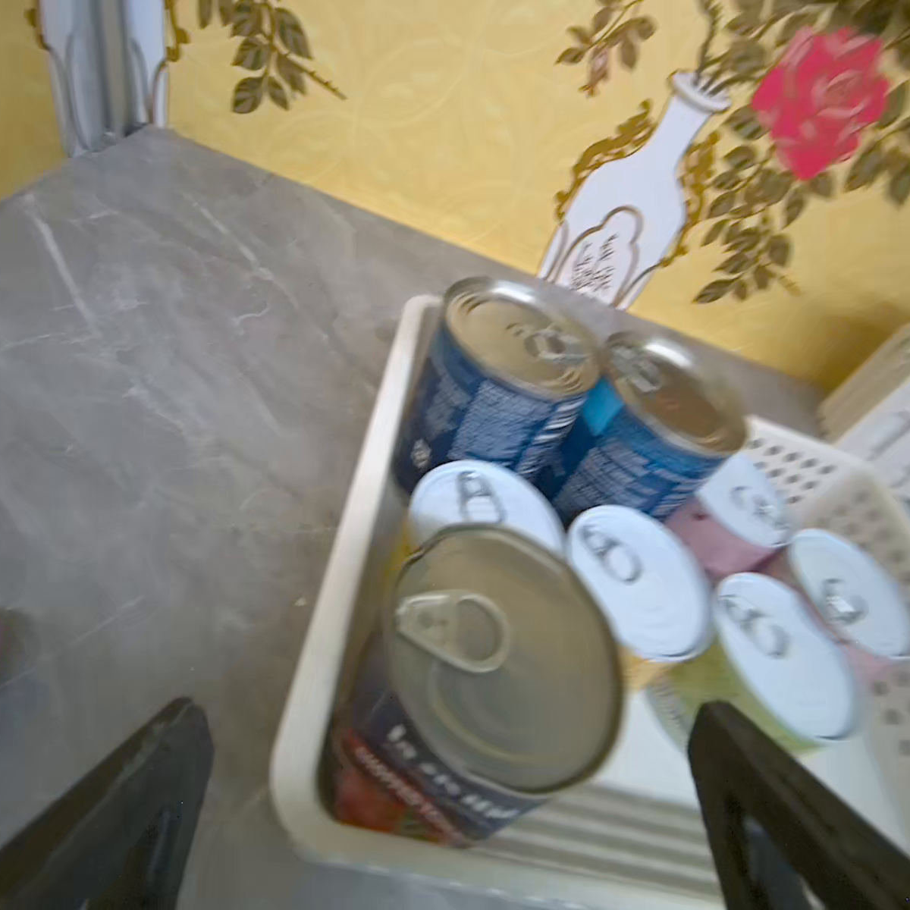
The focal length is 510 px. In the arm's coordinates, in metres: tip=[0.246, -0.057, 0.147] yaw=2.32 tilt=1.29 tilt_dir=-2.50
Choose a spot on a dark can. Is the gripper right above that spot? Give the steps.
Dark can: at (510, 368)
Going straight down, the gripper lands at: (316, 864)
Gap right in the picture: about 0.044 m
Gap up in the picture: about 0.159 m
Picture right, in the arm's axes = (cos(yaw), sin(yaw)) = (cos(2.32), sin(2.32)) = (-0.681, 0.732)
Picture up, in the arm's axes = (-sin(yaw), cos(yaw)) = (-0.732, -0.681)
Move = gap right * picture right + gap up * picture up = 0.044 * (-0.681, 0.732) + 0.159 * (-0.732, -0.681) = (-0.146, -0.076) m
Goal = tip + move = (0.246, -0.057) + (-0.146, -0.076) = (0.100, -0.133) m
Distance to move = sqrt((-0.146)^2 + (-0.076)^2) = 0.165 m
Lined up (within 0.02 m)? 0.165 >= 0.02, so no
